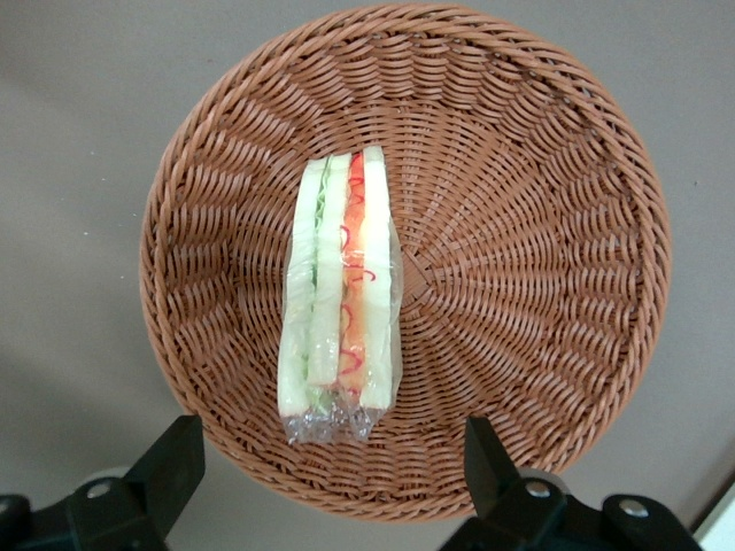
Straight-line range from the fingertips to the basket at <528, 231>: 179 millimetres.
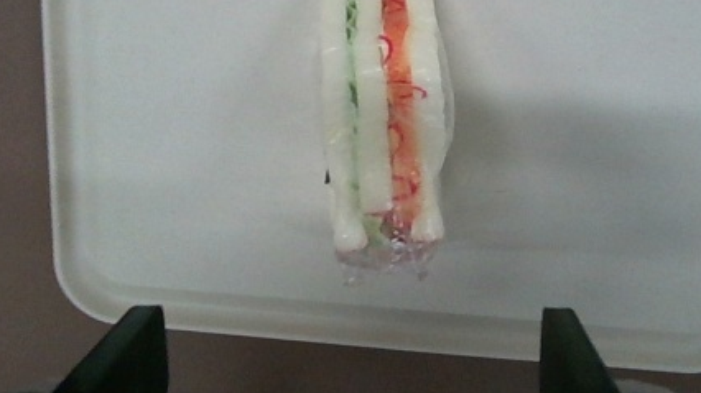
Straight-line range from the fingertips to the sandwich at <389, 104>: 107 millimetres.
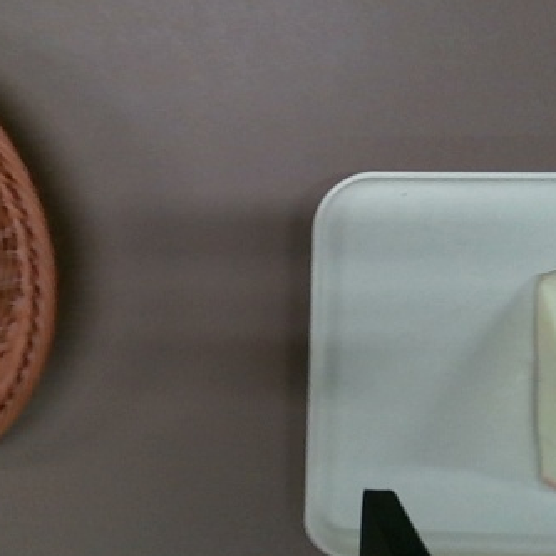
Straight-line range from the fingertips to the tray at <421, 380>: 288 millimetres.
